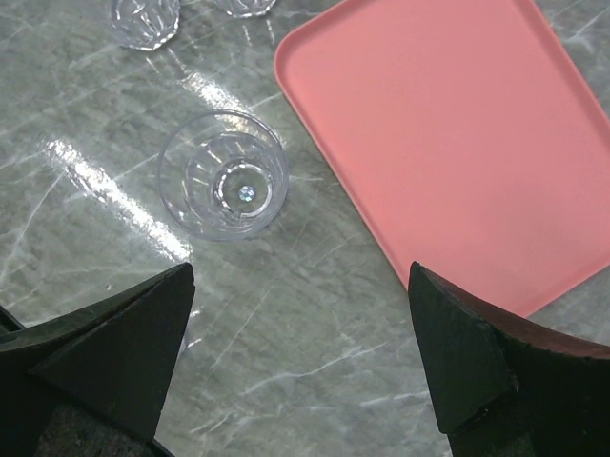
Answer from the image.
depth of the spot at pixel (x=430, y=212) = 32.1 cm
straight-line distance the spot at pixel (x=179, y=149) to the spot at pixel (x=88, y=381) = 27.2 cm
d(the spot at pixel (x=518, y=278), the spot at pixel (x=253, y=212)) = 23.5 cm
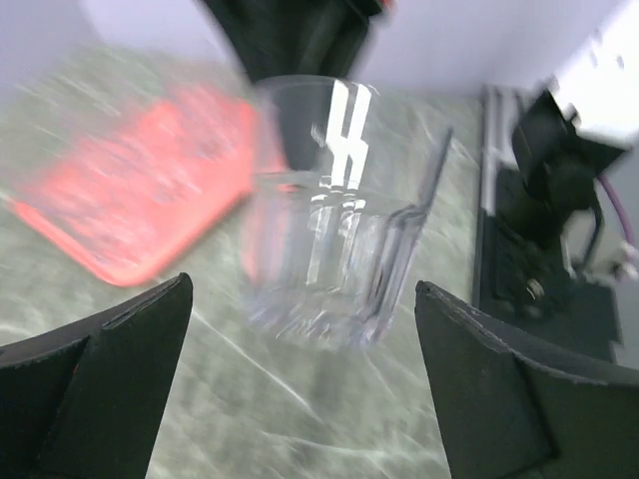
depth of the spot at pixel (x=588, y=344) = 34.3 cm
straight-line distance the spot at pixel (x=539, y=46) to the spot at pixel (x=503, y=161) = 19.1 cm
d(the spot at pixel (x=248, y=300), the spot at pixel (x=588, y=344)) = 31.1 cm
